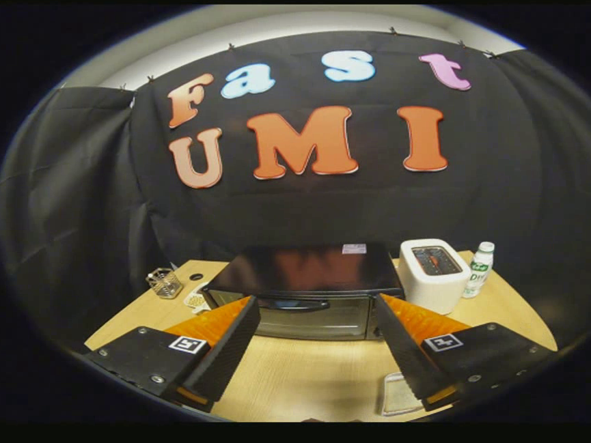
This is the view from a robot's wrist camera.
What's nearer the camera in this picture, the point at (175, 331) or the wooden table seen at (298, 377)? The point at (175, 331) is the nearer one.
